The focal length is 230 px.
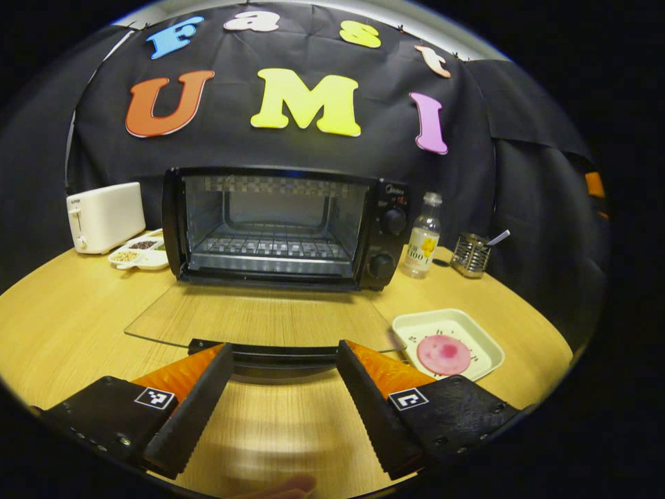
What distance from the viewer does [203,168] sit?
8.56 inches

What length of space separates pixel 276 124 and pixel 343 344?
62.8 cm

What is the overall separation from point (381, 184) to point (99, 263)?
0.544m

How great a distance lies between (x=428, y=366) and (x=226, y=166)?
13.79 inches

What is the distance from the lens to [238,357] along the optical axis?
147 mm

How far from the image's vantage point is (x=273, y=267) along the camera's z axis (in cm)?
31.4

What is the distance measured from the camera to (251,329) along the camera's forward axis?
8.86 inches

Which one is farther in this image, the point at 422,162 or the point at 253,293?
the point at 422,162

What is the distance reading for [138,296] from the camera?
221 mm

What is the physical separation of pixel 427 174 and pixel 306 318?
685 millimetres

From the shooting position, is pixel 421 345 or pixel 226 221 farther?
pixel 226 221

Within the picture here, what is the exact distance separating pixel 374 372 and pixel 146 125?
801mm

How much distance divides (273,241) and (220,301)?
0.163 meters

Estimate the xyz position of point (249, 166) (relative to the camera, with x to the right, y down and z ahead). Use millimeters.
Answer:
(-94, -114, 233)

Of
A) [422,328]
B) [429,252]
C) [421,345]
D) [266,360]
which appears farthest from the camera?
[429,252]

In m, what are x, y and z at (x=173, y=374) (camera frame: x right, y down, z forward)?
(-0.079, 0.076, 0.075)

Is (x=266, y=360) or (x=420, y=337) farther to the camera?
(x=420, y=337)

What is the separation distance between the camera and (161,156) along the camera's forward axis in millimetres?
438

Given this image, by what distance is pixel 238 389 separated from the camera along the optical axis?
14.7cm

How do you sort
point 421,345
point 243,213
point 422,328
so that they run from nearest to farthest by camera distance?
point 421,345, point 422,328, point 243,213

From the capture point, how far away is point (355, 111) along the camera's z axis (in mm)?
565

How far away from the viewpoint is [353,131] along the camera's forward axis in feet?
1.915

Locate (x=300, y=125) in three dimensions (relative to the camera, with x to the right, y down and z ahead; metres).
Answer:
(-0.073, -0.403, 0.539)
